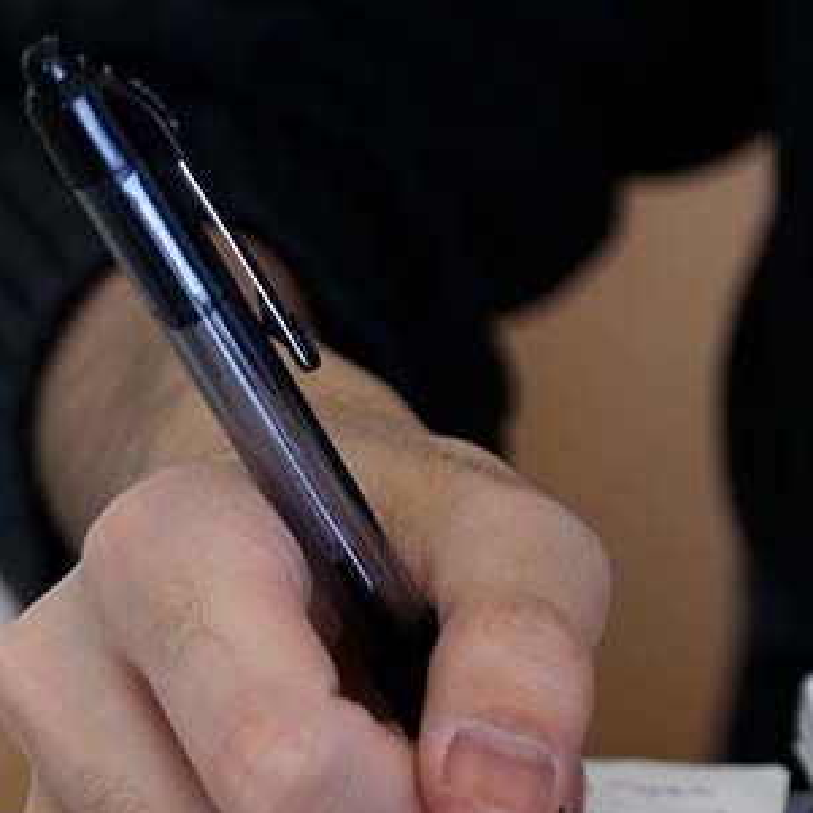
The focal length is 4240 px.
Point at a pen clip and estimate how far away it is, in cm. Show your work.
Position in the image: (247, 263)
Opposite edges: (136, 82), (309, 371)
Span in the image = √((309 - 136)² + (371 - 82)²) = 337 px
Physical span ≈ 4.2 cm
Distance = focal length · physical span / span in the image = 4240 · 4.2 / 337 = 52.8 cm
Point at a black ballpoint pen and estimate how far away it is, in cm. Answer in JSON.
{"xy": [268, 411], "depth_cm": 51.9}
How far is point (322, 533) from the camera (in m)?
0.527
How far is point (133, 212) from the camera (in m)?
0.504
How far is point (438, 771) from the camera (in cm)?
50.0
